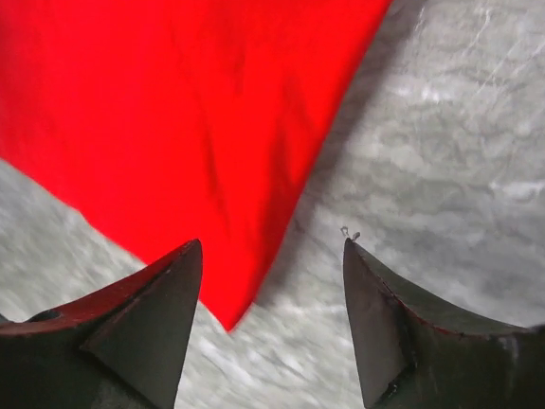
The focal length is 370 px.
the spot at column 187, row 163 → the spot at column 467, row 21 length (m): 0.13
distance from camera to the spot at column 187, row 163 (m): 0.19
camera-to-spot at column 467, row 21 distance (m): 0.13
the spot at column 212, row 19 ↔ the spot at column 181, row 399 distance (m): 0.28
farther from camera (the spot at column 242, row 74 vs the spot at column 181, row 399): spot at column 181, row 399
